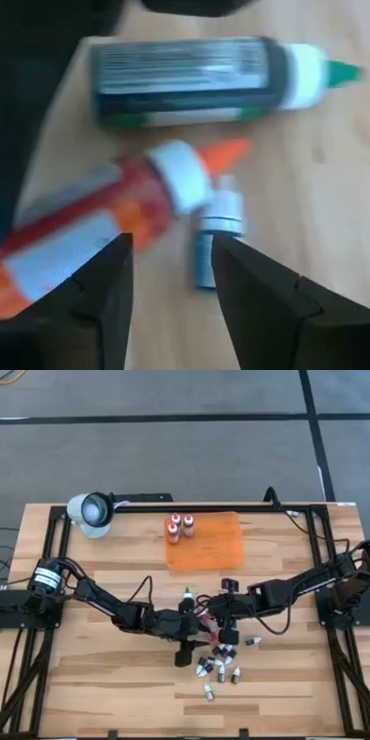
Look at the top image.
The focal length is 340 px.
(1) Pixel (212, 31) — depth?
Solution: 180 millimeters
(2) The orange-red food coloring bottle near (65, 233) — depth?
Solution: 107 millimeters
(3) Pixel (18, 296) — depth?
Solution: 102 millimeters
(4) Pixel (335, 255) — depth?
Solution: 158 millimeters
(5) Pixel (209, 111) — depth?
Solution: 142 millimeters
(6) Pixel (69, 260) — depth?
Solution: 107 millimeters
